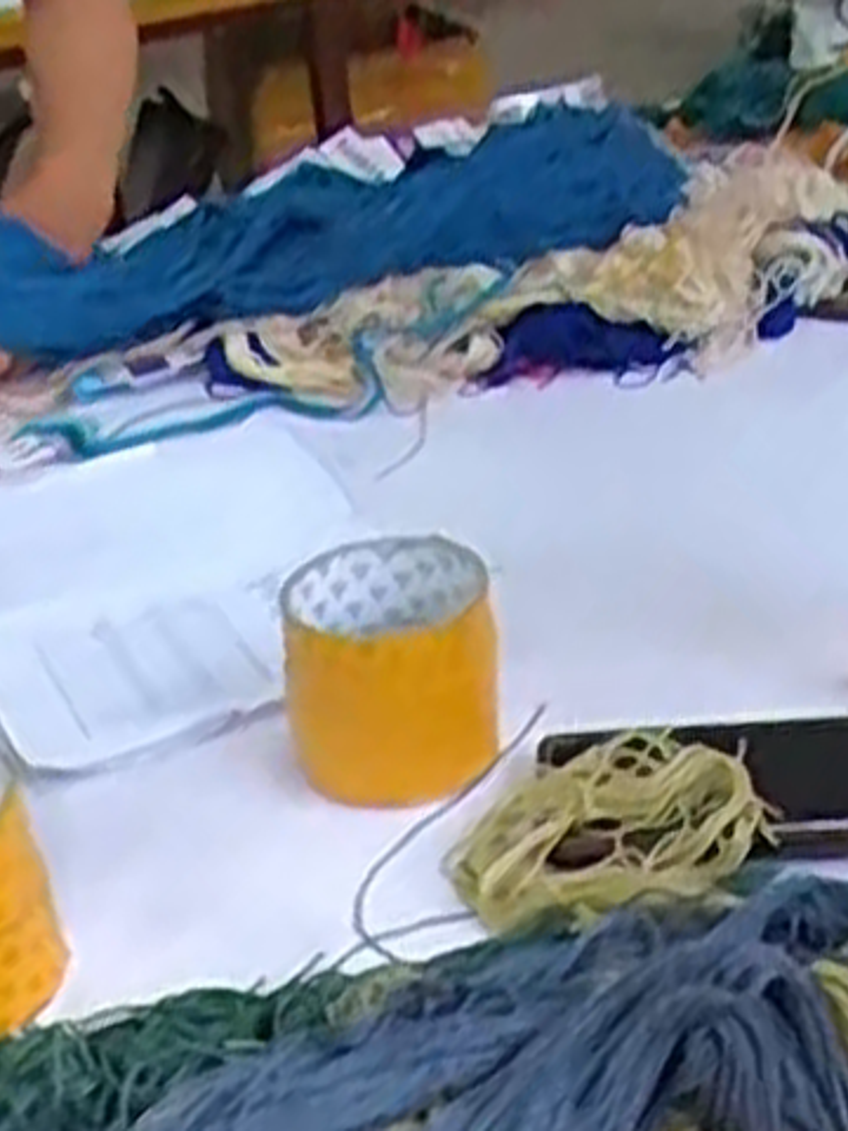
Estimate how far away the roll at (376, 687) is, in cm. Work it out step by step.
Opposite edges: (388, 535), (388, 808)
Real size ≈ 11.2 cm
Size in the image = 808 - 535 = 273 px
Focal length ≈ 1710 px
Depth = focal length · real size / size in the image = 1710 · 11.2 / 273 = 70.2 cm
